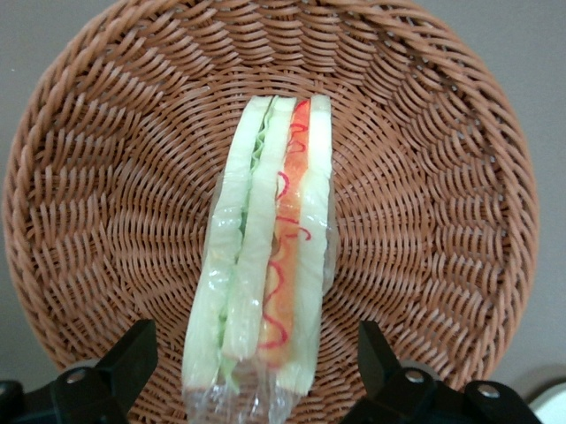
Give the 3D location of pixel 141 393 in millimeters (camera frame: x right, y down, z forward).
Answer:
(-95, 117, 226)

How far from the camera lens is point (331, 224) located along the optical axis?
5.90 inches

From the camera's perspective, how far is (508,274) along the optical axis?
0.179m

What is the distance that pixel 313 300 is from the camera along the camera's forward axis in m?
0.131

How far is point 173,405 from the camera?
0.230m

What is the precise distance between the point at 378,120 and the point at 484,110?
6.1 centimetres

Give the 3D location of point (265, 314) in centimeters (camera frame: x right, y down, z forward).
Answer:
(-0.7, 3.6, 12.4)

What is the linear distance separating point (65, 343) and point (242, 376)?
0.512 ft

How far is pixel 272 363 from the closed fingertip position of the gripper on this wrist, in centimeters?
4.5

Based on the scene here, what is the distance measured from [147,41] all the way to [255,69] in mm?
62

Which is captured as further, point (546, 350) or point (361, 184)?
point (546, 350)

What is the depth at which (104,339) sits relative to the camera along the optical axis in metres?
0.225

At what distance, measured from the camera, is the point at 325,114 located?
6.92 inches

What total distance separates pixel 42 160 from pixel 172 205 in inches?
2.98

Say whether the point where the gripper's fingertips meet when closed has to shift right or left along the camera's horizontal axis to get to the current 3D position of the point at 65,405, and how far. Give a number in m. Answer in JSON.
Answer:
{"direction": "left", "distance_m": 0.047}

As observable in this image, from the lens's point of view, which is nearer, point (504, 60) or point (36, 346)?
point (504, 60)

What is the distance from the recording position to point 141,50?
18.3cm

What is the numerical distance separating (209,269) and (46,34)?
20.9 cm

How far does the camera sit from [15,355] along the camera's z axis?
0.883ft

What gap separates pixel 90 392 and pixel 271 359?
5.5 cm

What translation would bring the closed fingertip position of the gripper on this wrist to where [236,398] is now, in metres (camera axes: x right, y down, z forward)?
(-0.005, 0.010, -0.047)

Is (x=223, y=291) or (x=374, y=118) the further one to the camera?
(x=374, y=118)

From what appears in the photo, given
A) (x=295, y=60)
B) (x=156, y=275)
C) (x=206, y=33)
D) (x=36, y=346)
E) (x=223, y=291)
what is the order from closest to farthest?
(x=223, y=291)
(x=206, y=33)
(x=295, y=60)
(x=156, y=275)
(x=36, y=346)

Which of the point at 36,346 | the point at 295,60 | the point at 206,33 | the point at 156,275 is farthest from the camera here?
the point at 36,346

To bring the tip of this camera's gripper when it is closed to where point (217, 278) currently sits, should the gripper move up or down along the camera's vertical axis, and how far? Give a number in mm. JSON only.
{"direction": "up", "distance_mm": 29}

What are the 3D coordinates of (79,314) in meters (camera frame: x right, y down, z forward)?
(-0.132, 0.063, 0.218)

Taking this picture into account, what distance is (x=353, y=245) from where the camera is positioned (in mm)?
226
